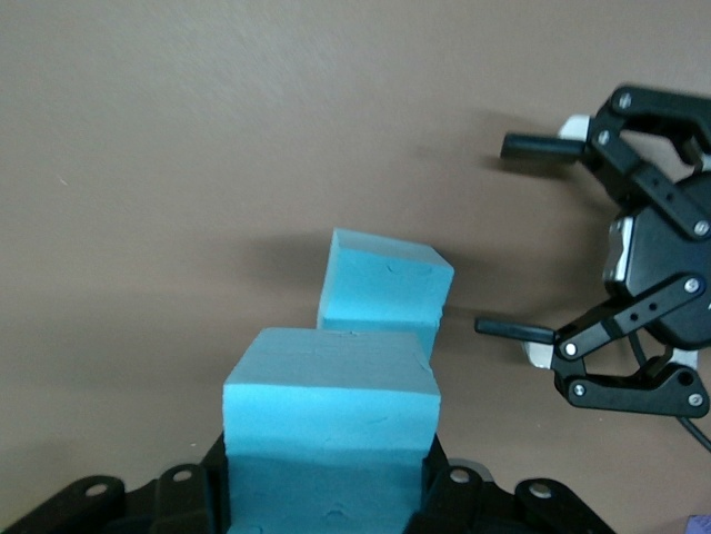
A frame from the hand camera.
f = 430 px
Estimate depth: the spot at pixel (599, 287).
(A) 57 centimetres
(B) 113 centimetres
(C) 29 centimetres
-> (C) 29 centimetres
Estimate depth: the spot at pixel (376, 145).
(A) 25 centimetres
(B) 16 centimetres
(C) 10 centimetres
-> (A) 25 centimetres
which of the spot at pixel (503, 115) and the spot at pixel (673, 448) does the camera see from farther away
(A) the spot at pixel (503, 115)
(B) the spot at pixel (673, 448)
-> (B) the spot at pixel (673, 448)
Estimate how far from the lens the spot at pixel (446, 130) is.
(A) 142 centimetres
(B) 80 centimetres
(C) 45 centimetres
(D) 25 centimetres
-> (D) 25 centimetres
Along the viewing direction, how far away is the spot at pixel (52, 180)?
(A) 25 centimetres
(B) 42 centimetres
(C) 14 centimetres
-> (A) 25 centimetres
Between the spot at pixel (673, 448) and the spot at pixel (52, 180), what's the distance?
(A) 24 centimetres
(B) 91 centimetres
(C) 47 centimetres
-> (C) 47 centimetres
